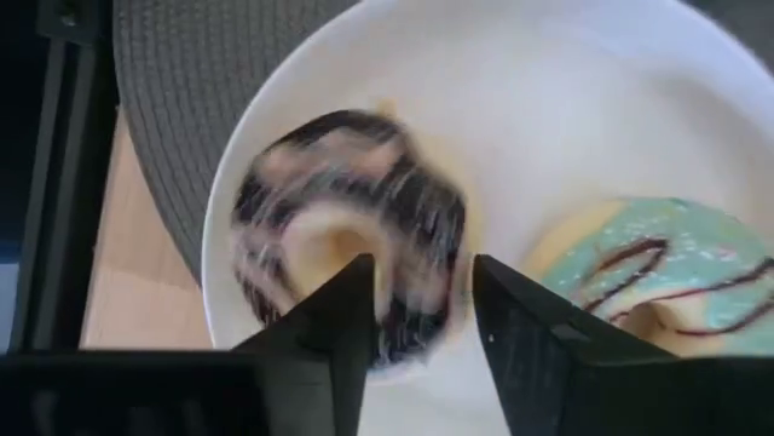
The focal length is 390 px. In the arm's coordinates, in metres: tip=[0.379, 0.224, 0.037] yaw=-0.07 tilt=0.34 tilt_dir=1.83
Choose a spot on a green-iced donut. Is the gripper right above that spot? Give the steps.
Green-iced donut: pixel (659, 273)
Spot straight below the gripper: (424, 284)
Error right in the image ≈ 0.065 m
Error up in the image ≈ 0.004 m
Image right, in the arm's axes = (cos(yaw), sin(yaw)) = (cos(-0.07), sin(-0.07)) = (0.998, -0.070)
Image up, in the arm's axes = (-sin(yaw), cos(yaw)) = (0.070, 0.998)
Move = error right × image right + error up × image up = 0.065 × (0.998, -0.070) + 0.004 × (0.070, 0.998) = (0.065, -0.001) m
Goal = tip + move = (0.379, 0.224) + (0.065, -0.001) = (0.444, 0.223) m
Length of the move = √(0.065² + (-0.001)²) = 0.065 m
Lined up (within 0.02 m)? 0.065 ≥ 0.02, so no
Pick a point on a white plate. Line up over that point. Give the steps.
White plate: pixel (544, 110)
Spot straight below the gripper: (424, 284)
Error right in the image ≈ 0.040 m
Error up in the image ≈ 0.054 m
Image right, in the arm's axes = (cos(yaw), sin(yaw)) = (cos(-0.07), sin(-0.07)) = (0.998, -0.070)
Image up, in the arm's axes = (-sin(yaw), cos(yaw)) = (0.070, 0.998)
Move = error right × image right + error up × image up = 0.040 × (0.998, -0.070) + 0.054 × (0.070, 0.998) = (0.044, 0.051) m
Goal = tip + move = (0.379, 0.224) + (0.044, 0.051) = (0.423, 0.275) m
Length of the move = √(0.044² + 0.051²) = 0.067 m
Already lined up (within 0.02 m)? 0.067 ≥ 0.02, so no
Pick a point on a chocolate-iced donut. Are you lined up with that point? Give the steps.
Chocolate-iced donut: pixel (345, 230)
Spot straight below the gripper: (424, 284)
Error right in the image ≈ -0.023 m
Error up in the image ≈ 0.014 m
Image right, in the arm's axes = (cos(yaw), sin(yaw)) = (cos(-0.07), sin(-0.07)) = (0.998, -0.070)
Image up, in the arm's axes = (-sin(yaw), cos(yaw)) = (0.070, 0.998)
Move = error right × image right + error up × image up = -0.023 × (0.998, -0.070) + 0.014 × (0.070, 0.998) = (-0.022, 0.016) m
Goal = tip + move = (0.379, 0.224) + (-0.022, 0.016) = (0.357, 0.240) m
Length of the move = √((-0.022)² + 0.016²) = 0.027 m
Lined up (within 0.02 m)? 0.027 ≥ 0.02, so no
